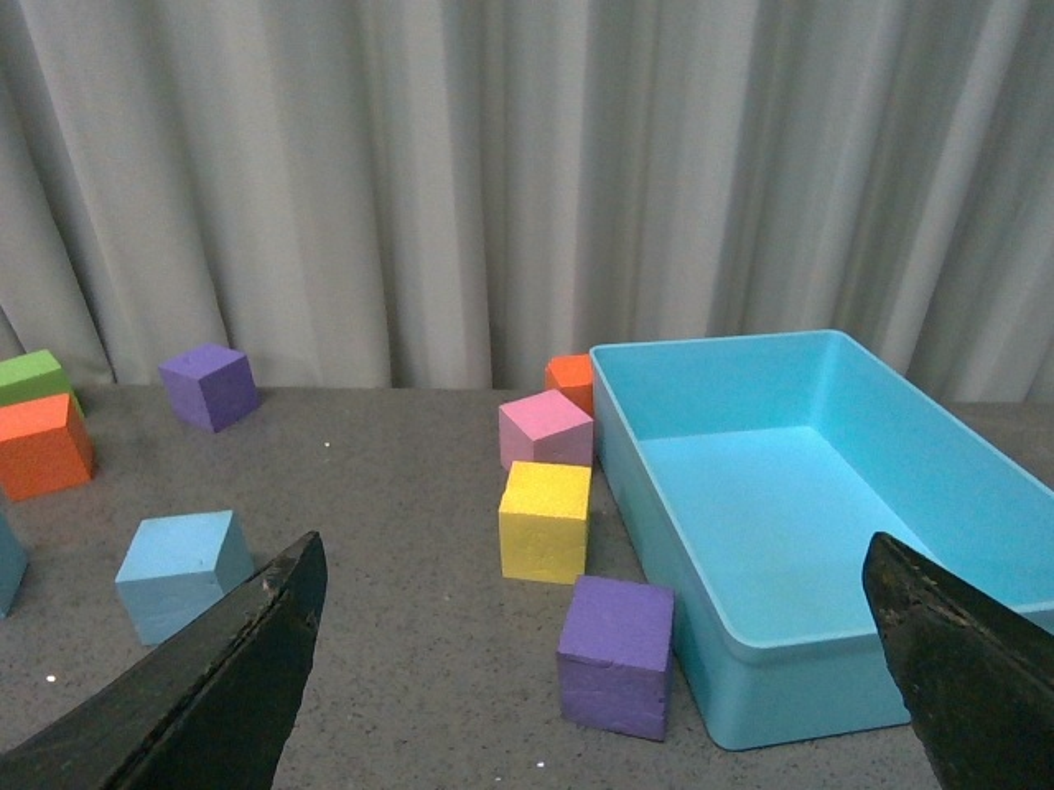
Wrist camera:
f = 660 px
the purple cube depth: 34.4 cm
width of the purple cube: 5.9 cm
